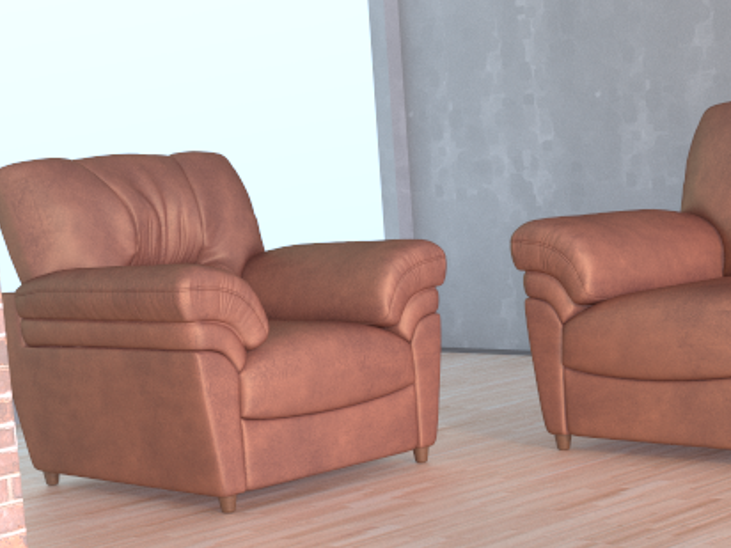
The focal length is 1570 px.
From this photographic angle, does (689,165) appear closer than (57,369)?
No

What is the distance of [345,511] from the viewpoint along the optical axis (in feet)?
12.5

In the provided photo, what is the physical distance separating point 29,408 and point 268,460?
0.82 m

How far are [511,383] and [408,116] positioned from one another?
5.63 feet

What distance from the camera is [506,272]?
680cm

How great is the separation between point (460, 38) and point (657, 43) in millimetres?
1031

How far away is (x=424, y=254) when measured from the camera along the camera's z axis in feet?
14.3

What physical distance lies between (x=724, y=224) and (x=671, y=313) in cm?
75

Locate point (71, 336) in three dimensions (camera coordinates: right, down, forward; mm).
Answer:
(-768, 164, 4129)

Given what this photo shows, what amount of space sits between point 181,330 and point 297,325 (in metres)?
0.44

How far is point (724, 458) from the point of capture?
4.14 m

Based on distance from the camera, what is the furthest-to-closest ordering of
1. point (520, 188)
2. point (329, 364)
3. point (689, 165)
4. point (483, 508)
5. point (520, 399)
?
1. point (520, 188)
2. point (520, 399)
3. point (689, 165)
4. point (329, 364)
5. point (483, 508)

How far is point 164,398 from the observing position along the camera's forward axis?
3915 millimetres

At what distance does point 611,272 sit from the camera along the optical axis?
14.2ft

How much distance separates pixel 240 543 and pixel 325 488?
0.60 metres

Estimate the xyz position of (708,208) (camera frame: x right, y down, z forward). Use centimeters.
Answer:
(104, -20, 479)

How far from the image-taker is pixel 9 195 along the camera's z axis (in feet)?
14.3

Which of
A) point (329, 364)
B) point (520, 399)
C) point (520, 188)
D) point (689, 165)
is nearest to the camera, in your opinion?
point (329, 364)

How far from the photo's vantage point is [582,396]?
14.2 feet

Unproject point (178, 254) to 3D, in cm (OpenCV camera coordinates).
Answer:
(-54, -5, 459)

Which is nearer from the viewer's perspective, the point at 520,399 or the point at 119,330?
the point at 119,330

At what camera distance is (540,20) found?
21.5 ft

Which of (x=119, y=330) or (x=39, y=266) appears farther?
(x=39, y=266)
